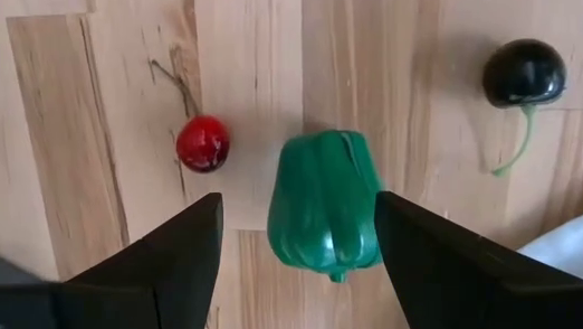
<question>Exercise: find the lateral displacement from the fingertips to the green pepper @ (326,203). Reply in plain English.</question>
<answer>It's 0.9 cm right.</answer>
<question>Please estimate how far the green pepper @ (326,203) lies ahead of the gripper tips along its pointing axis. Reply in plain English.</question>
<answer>1.4 cm from the fingertips.</answer>
